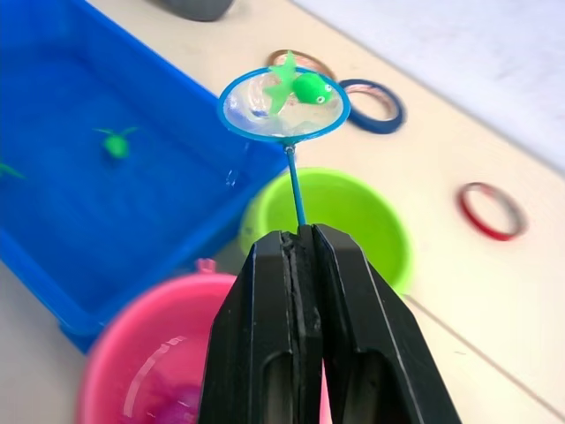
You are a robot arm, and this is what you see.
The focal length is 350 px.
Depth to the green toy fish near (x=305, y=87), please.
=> Roughly 202 millimetres.
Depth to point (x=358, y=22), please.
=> Roughly 579 millimetres.
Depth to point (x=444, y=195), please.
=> Roughly 428 millimetres.
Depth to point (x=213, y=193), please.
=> Roughly 316 millimetres.
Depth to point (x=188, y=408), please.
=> Roughly 205 millimetres.
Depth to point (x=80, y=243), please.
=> Roughly 261 millimetres.
